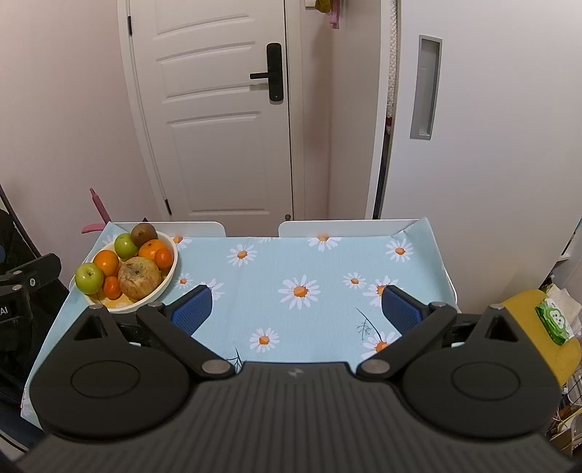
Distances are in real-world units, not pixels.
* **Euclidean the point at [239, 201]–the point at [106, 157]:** 77.1 centimeters
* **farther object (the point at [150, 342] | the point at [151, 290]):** the point at [151, 290]
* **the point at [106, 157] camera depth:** 100.6 centimeters
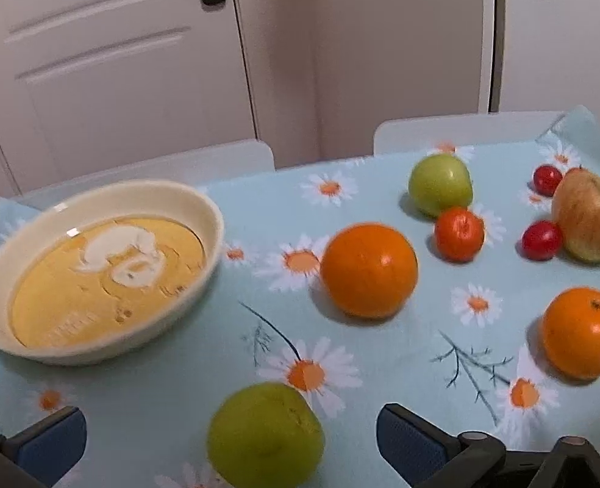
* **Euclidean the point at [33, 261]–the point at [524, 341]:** 38.8 centimeters
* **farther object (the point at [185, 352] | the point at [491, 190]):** the point at [491, 190]
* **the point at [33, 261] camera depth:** 34.6 centimeters
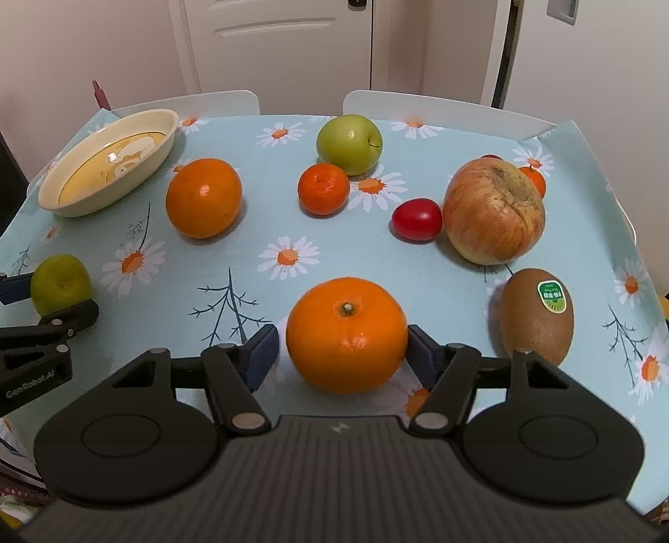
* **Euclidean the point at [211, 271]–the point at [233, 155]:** 15.2 centimeters
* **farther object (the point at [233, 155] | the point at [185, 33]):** the point at [185, 33]
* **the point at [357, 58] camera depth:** 100.6 centimeters
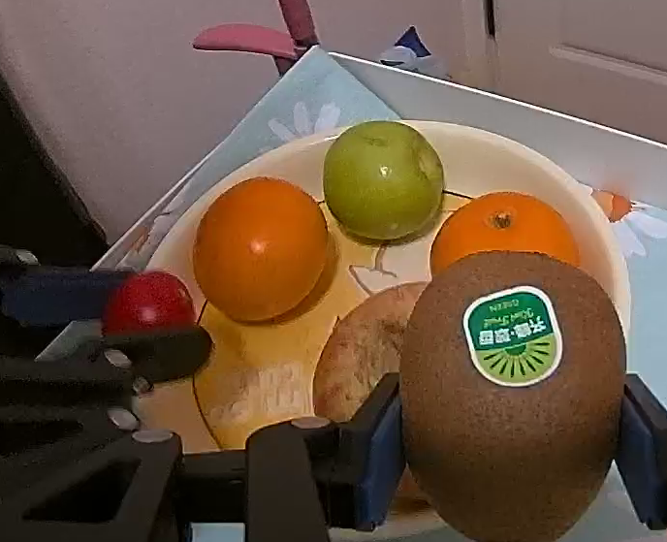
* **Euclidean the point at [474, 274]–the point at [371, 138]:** 18.1 centimeters
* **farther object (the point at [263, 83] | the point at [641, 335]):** the point at [263, 83]
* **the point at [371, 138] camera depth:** 30.5 centimeters
